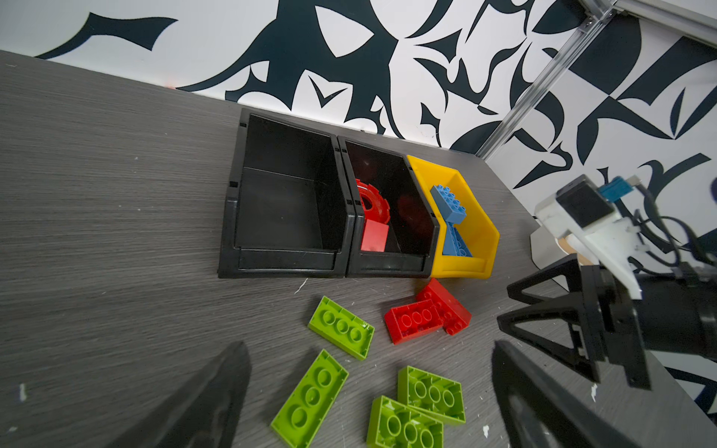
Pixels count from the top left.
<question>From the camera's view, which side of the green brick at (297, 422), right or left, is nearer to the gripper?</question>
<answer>Right</answer>
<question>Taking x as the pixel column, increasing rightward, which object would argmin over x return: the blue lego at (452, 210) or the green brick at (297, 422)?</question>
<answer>The green brick</answer>
